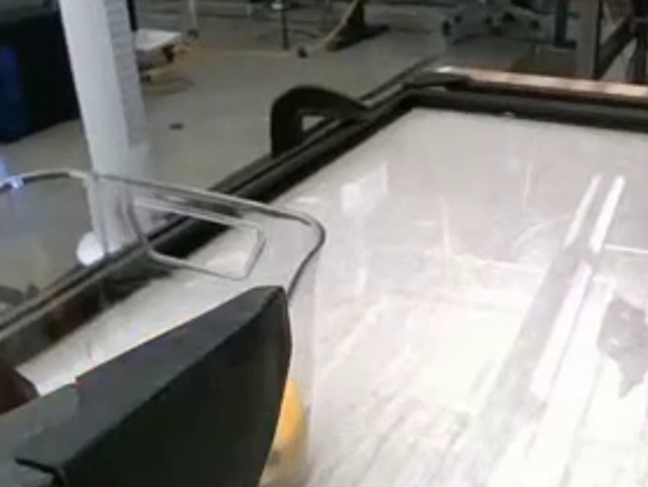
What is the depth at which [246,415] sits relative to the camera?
0.096m

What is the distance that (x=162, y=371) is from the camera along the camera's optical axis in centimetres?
8.4

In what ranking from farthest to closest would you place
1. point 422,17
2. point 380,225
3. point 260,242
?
1. point 422,17
2. point 380,225
3. point 260,242

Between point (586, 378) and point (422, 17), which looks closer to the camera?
point (586, 378)

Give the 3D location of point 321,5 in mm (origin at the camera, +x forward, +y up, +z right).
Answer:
(4914, 1538, -6)

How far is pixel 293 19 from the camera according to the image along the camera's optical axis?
199.57 inches

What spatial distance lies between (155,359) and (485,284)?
1.328 ft

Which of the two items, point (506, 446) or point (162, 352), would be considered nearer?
point (162, 352)

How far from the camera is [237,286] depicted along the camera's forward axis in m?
0.351

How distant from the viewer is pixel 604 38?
2041 mm

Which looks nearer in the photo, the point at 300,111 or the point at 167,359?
the point at 167,359

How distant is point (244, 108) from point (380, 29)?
5.459 feet

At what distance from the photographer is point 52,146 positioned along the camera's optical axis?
3391mm

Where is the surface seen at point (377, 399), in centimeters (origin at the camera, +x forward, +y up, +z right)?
(38.6, -7.7, 2.8)

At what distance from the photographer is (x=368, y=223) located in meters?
0.566

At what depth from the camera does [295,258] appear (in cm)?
32.0

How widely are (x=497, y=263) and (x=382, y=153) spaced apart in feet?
0.756

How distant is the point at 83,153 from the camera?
10.718ft

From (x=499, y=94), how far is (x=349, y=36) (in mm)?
4231

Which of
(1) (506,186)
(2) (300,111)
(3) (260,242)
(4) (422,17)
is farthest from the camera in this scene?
(4) (422,17)

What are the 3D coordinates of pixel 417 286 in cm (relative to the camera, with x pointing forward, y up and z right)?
(47.9, -2.7, 6.0)

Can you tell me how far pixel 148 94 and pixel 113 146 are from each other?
1.917 metres

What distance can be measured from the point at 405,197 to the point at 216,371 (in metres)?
0.526
